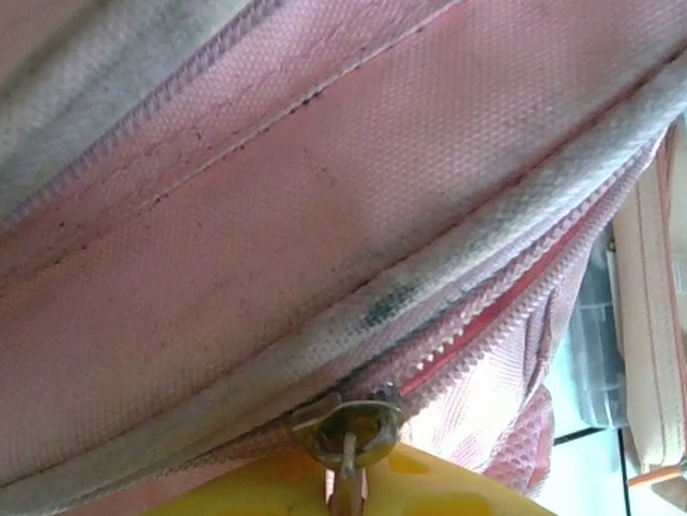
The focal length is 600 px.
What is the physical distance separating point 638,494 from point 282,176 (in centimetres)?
35.6

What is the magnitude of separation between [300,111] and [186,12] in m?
0.020

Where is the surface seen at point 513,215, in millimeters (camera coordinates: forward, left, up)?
(75, -21, 5)

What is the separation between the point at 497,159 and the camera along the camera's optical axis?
0.076 meters

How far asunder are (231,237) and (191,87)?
0.020m

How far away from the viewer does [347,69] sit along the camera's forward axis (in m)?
0.082

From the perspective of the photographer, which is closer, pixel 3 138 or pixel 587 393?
pixel 3 138

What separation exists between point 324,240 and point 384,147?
1.5 centimetres

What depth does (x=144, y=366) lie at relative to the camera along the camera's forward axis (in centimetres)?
7.4

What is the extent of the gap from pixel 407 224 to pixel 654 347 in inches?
10.88

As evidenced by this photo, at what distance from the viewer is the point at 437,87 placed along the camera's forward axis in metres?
0.079

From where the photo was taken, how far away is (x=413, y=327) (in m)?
0.079

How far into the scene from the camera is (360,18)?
0.257 ft

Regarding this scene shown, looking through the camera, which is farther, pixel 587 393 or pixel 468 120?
pixel 587 393

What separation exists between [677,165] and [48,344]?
35.8cm

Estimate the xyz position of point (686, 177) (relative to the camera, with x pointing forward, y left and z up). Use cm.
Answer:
(35.2, -20.0, 4.7)

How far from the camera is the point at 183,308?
7.6 centimetres

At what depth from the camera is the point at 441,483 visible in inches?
3.03

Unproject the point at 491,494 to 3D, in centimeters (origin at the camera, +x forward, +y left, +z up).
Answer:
(7.4, -1.8, -2.9)

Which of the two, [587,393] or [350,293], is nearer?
[350,293]

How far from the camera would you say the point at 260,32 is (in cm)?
7.5
